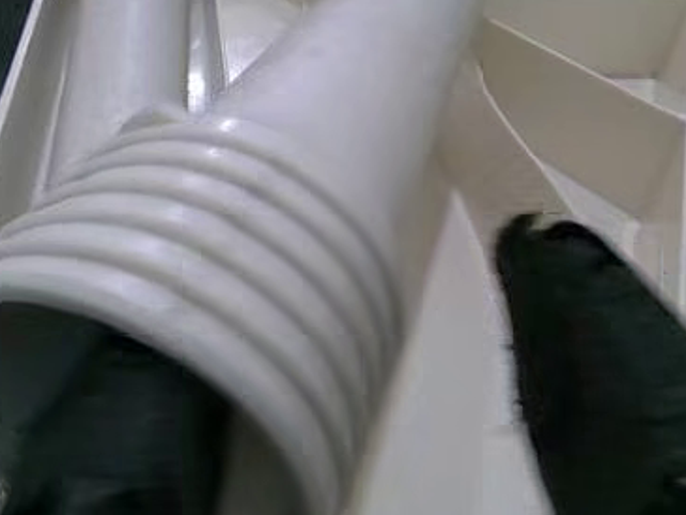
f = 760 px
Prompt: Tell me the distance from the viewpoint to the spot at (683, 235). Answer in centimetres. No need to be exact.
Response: ~19 cm

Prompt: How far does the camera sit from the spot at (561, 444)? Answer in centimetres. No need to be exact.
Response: ~8 cm

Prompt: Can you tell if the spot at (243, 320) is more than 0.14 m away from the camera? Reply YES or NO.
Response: NO

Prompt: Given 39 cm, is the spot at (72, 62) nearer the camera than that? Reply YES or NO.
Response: YES

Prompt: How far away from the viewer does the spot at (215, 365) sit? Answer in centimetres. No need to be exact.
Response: ~6 cm

